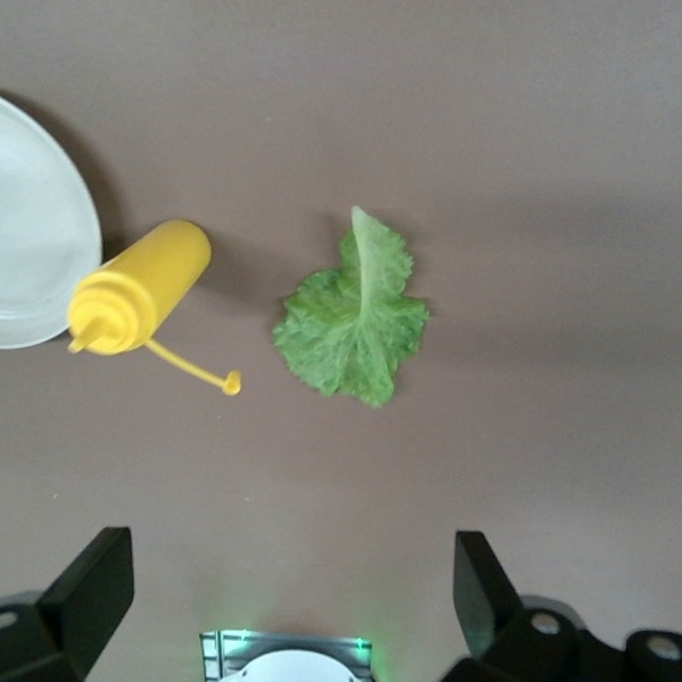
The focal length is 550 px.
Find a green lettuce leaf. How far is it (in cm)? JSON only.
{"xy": [351, 326], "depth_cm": 42.5}
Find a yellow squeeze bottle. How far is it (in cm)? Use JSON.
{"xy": [121, 304], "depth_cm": 28.8}
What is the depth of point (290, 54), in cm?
36.7
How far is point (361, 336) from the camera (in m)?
0.43
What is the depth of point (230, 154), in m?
0.40
